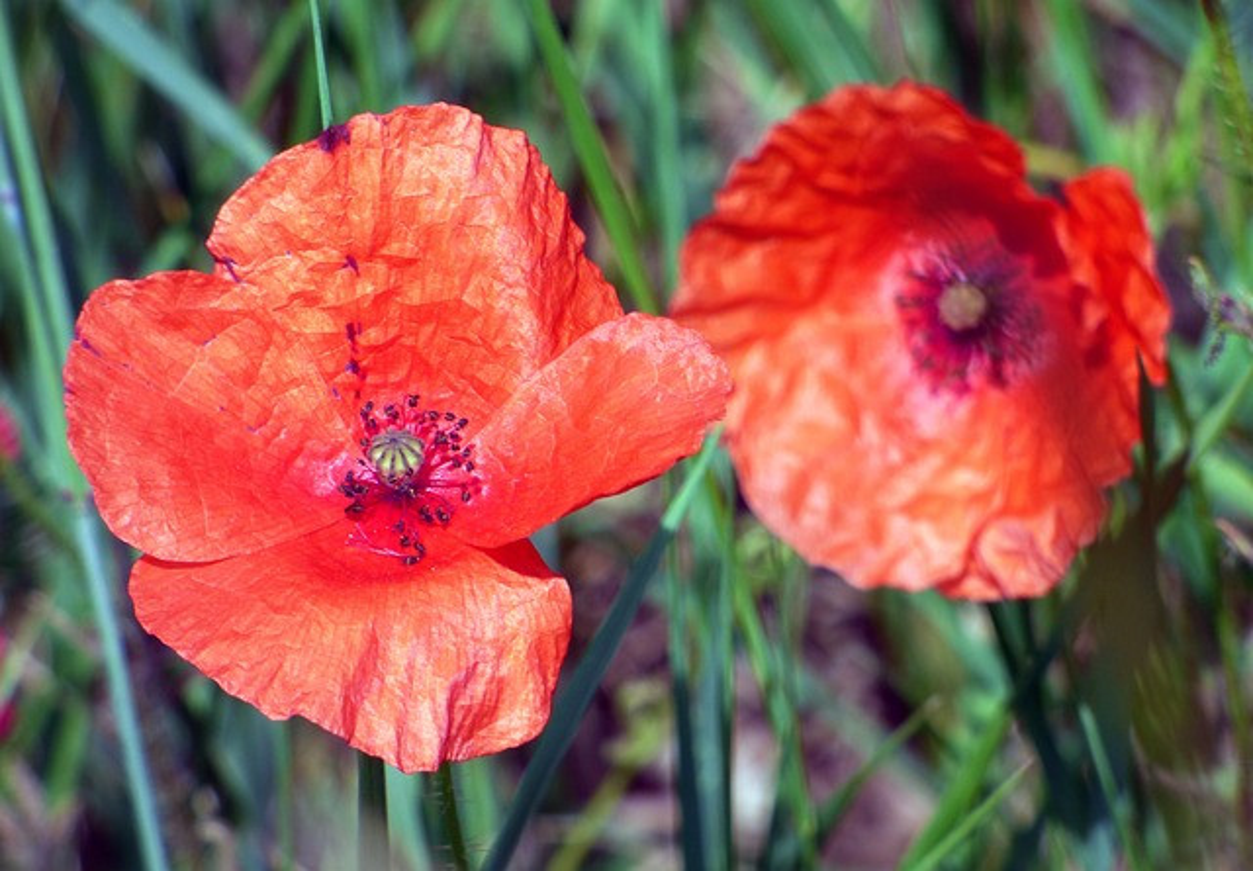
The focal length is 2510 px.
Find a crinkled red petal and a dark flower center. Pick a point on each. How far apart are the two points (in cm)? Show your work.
Crinkled red petal: at (374, 641), depth ~ 25.8 cm
Dark flower center: at (408, 476), depth ~ 28.1 cm
Offset in the image plane ~ 1.7 cm
Depth offset = 28.1 - 25.8 = 2.3 cm
Total distance = sqrt(offset in the image plane**2 + depth offset**2) = sqrt(1.7**2 + 2.3**2) = 2.9 cm
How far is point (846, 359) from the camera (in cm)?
36.8
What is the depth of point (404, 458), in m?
0.278
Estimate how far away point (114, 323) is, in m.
0.267
